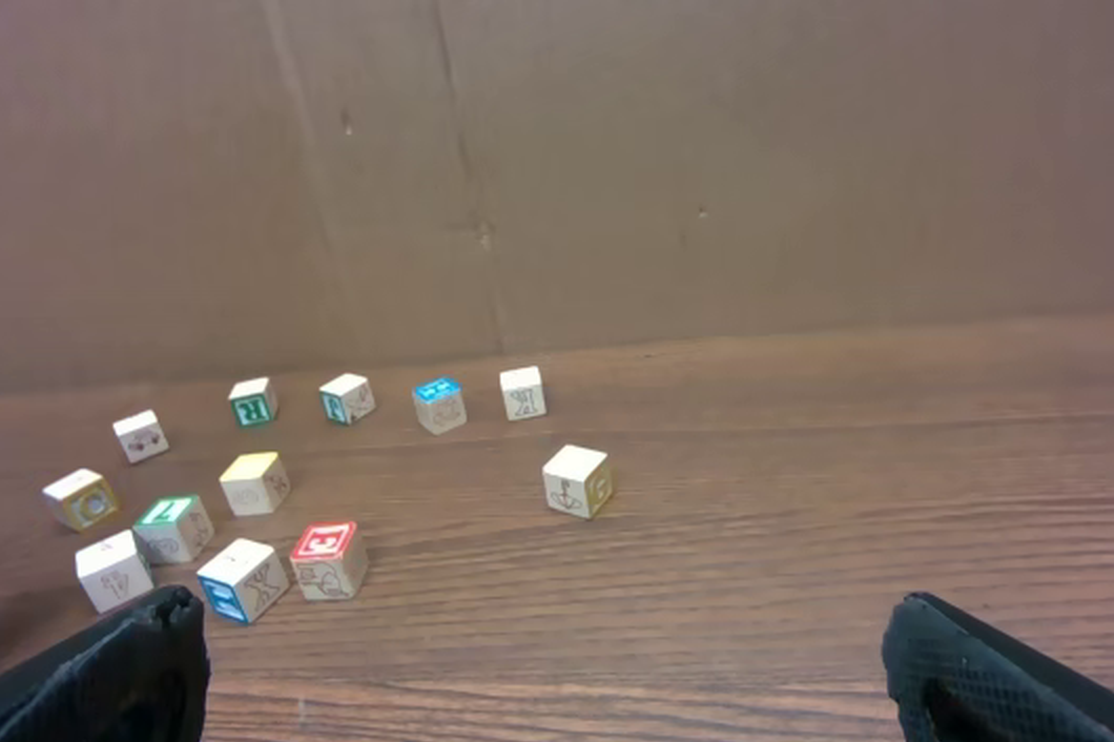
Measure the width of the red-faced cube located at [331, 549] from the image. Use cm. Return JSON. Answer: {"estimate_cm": 3.9}
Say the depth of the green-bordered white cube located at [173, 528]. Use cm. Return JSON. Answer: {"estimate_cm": 41.8}
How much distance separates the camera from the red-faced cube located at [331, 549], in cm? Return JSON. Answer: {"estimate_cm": 36.9}
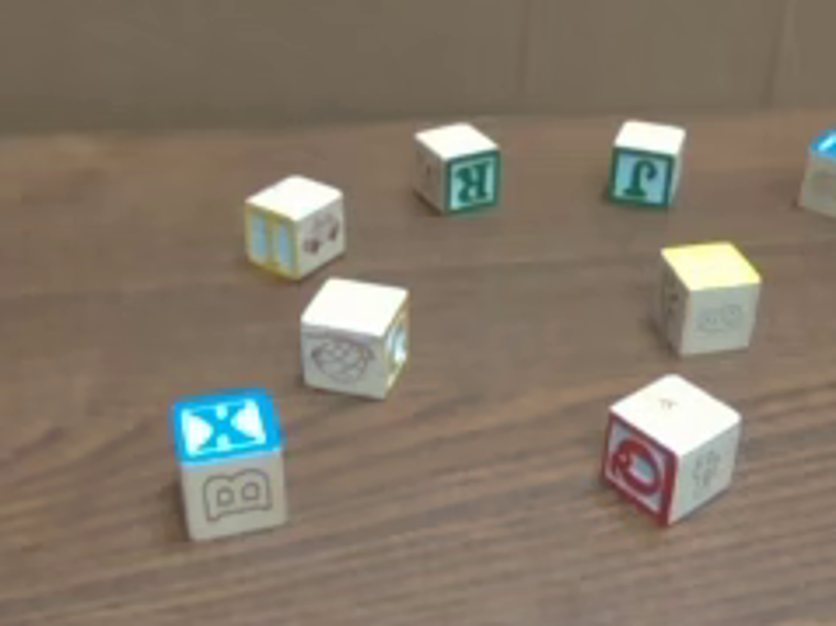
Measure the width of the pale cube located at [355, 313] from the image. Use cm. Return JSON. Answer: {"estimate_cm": 3.6}
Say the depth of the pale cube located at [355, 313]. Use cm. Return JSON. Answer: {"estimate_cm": 39.5}
